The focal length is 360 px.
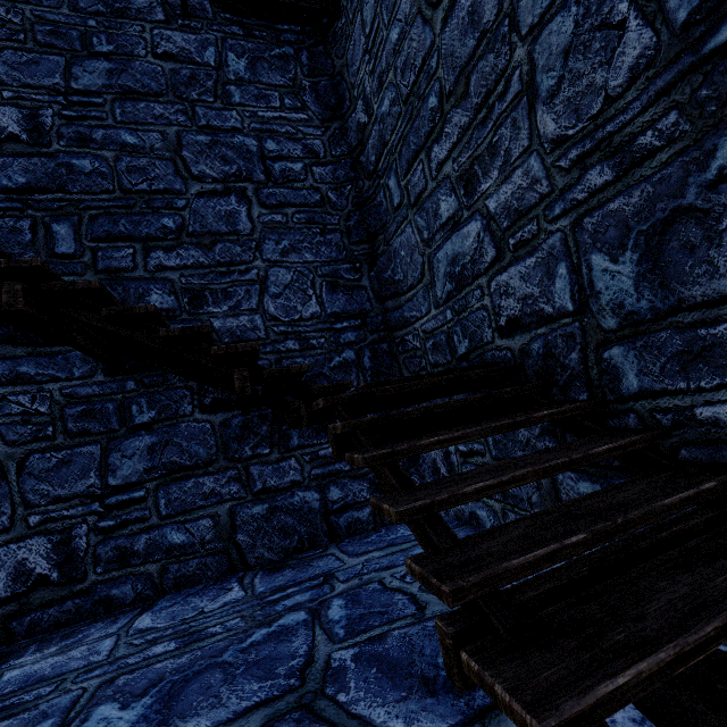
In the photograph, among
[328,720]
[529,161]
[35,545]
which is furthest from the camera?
[35,545]

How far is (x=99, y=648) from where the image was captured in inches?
121

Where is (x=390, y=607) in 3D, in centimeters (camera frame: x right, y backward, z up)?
(20, -278, -186)

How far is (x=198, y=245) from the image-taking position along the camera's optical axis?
4.80 m

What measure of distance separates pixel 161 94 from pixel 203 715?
6766 mm

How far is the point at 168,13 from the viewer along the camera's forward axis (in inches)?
211

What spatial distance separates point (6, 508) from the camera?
3695 mm

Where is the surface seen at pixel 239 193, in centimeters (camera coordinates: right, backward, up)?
(-175, -512, 239)

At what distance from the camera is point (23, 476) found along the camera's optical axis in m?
3.79

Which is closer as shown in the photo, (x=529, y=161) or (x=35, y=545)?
(x=529, y=161)

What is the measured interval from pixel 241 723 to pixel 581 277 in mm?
3298

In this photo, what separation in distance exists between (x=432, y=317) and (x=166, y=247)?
3.51 meters

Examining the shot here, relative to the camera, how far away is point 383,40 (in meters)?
4.46

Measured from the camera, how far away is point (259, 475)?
4461mm

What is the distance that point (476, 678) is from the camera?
3.47 feet

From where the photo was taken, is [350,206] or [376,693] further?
[350,206]

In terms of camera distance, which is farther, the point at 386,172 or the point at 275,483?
the point at 386,172

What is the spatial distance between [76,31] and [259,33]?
250cm

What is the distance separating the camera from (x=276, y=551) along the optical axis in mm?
4344

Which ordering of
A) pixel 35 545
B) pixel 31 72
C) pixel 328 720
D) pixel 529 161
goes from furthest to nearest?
pixel 31 72 > pixel 35 545 > pixel 529 161 > pixel 328 720

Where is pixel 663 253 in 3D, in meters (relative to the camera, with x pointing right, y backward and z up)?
(1.63, -1.97, 0.59)

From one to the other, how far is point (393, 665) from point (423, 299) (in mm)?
3490

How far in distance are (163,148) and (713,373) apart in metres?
6.21
